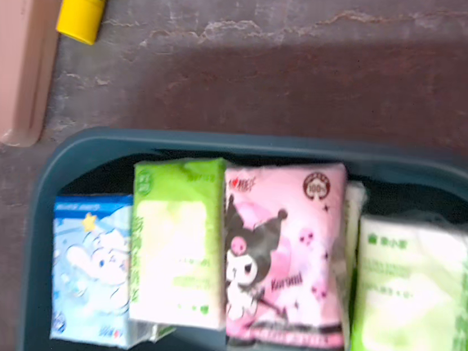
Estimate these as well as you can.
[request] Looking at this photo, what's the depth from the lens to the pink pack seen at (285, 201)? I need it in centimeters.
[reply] ~15.8 centimeters.
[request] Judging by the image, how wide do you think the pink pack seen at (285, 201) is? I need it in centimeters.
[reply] ~4.6 centimeters.
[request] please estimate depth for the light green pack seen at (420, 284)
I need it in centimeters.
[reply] ~16.1 centimeters.
